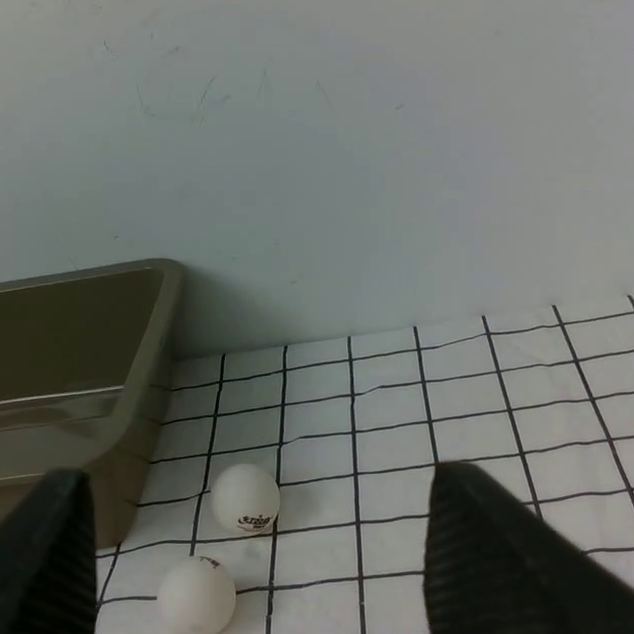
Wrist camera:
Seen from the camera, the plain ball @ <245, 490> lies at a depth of 52.3 centimeters.
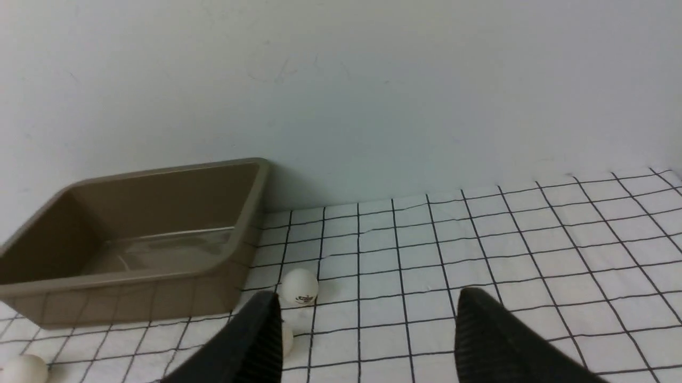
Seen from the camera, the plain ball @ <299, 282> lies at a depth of 51.9 centimeters.
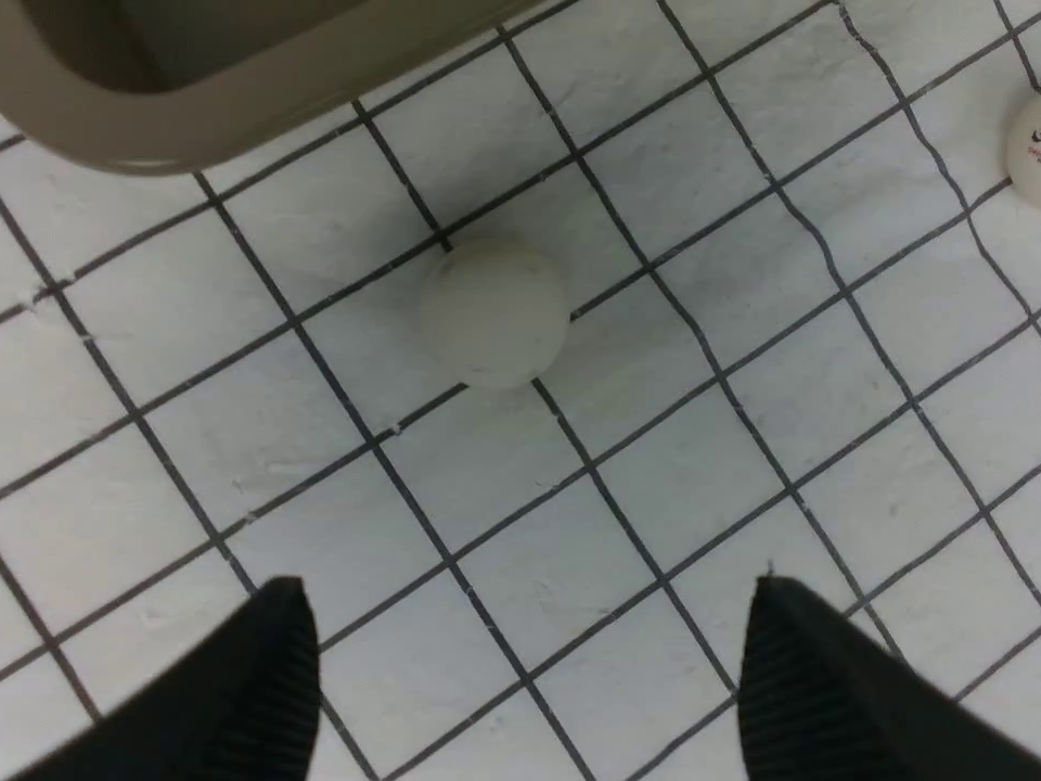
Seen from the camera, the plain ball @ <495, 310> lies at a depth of 25.8 centimeters.
